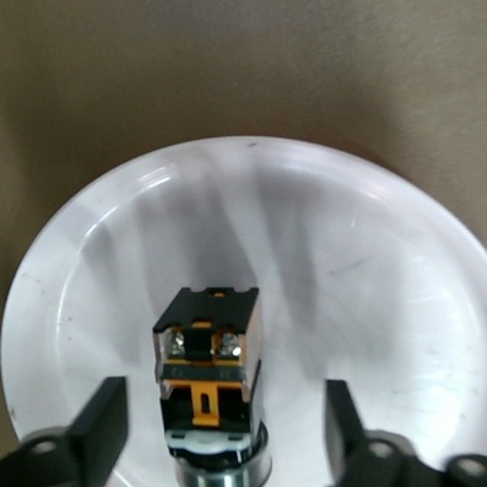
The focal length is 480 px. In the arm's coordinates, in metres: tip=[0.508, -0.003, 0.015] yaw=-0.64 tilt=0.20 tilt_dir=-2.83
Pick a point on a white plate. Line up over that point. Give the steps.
White plate: pixel (384, 299)
Where the gripper would land: (229, 402)
Offset right in the image ≈ 0.053 m
Offset up in the image ≈ 0.033 m
Image right, in the arm's axes = (cos(yaw), sin(yaw)) = (cos(-0.64), sin(-0.64)) = (0.802, -0.597)
Image up, in the arm's axes = (-sin(yaw), cos(yaw)) = (0.597, 0.802)
Move = offset right · image right + offset up · image up = 0.053 · (0.802, -0.597) + 0.033 · (0.597, 0.802) = (0.062, -0.005) m
New position = tip + move = (0.508, -0.003) + (0.062, -0.005) = (0.570, -0.008) m
Distance to move = √(0.062² + (-0.005)²) = 0.062 m
Lined up already (within 0.02 m)? 0.062 ≥ 0.02, so no
